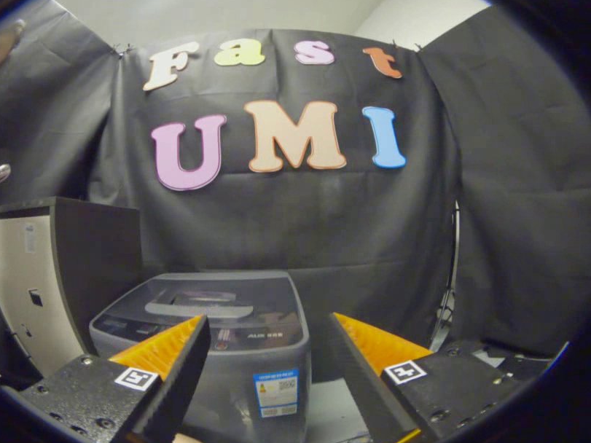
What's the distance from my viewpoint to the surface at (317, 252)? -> 31.6in
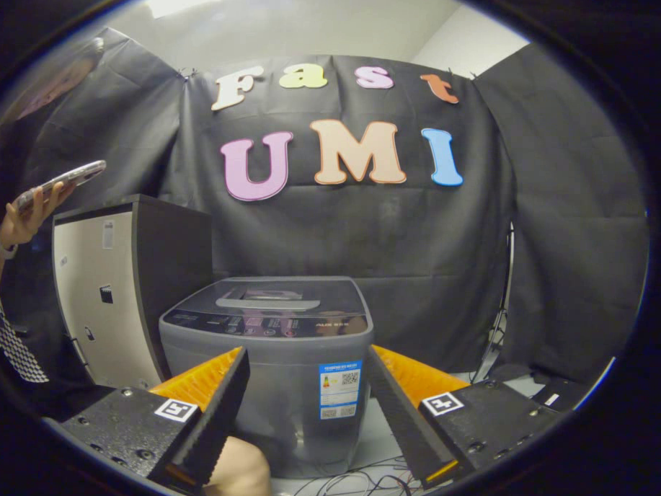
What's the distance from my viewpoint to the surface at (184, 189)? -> 31.5in
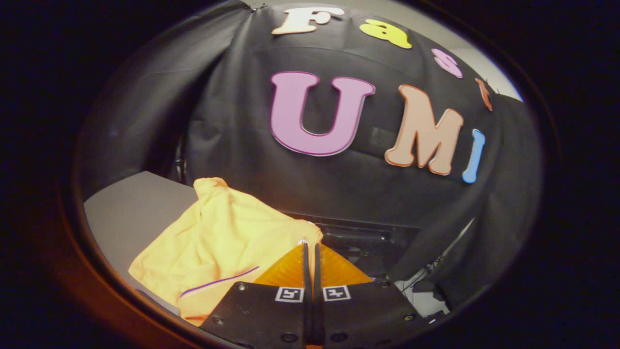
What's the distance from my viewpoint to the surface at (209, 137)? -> 17.7in
